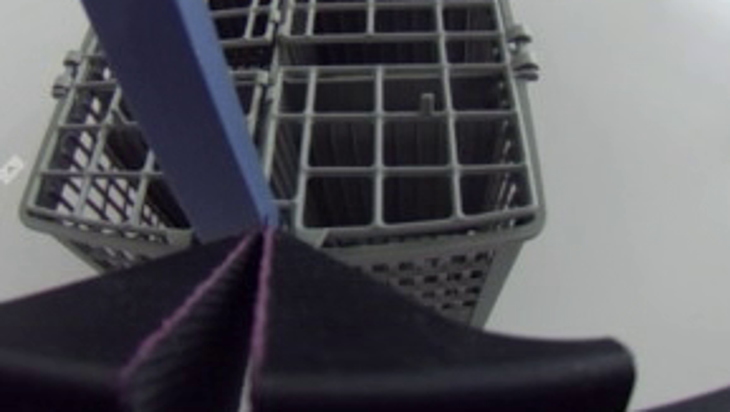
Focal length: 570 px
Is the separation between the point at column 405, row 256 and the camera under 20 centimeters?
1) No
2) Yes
2) Yes
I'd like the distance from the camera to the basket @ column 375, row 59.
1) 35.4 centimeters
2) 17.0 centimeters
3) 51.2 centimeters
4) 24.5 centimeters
2) 17.0 centimeters
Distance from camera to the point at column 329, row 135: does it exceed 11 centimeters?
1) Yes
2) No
1) Yes
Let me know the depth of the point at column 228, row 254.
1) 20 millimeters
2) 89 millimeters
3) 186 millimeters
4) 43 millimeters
2) 89 millimeters
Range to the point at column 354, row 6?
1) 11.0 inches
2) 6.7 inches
2) 6.7 inches
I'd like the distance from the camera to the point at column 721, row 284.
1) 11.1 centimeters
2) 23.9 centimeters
2) 23.9 centimeters
